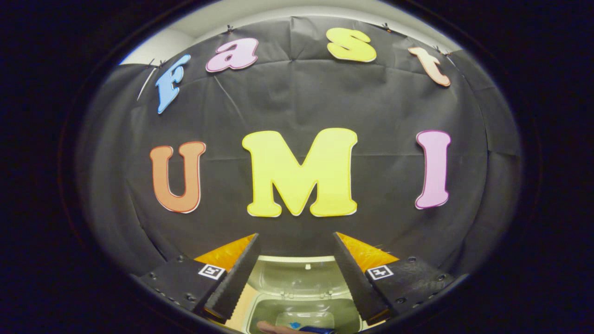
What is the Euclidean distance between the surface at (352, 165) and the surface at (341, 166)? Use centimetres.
3.5 centimetres
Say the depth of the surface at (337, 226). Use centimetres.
43.7 centimetres
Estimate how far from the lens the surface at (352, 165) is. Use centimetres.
41.0 centimetres
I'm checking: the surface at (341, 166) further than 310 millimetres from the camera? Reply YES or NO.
YES
